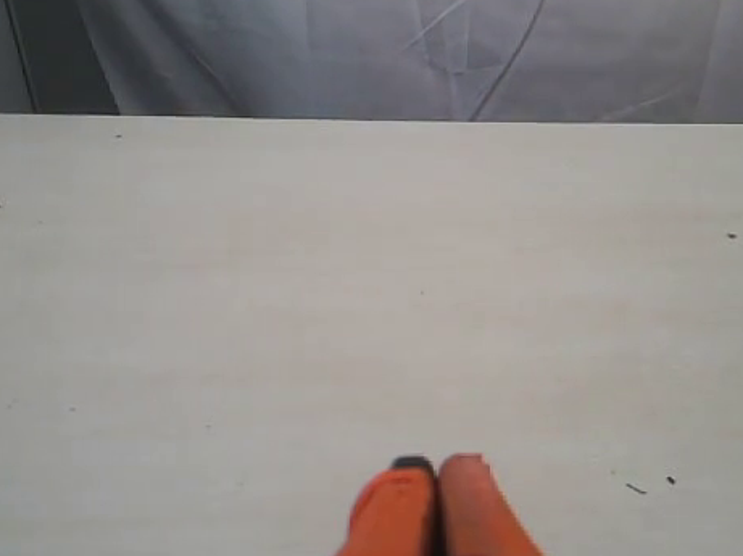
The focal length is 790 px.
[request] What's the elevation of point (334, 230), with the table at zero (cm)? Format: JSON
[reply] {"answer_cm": 0.0}
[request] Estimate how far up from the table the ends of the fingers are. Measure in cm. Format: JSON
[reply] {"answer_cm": 16.9}
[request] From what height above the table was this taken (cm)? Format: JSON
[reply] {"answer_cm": 26.4}
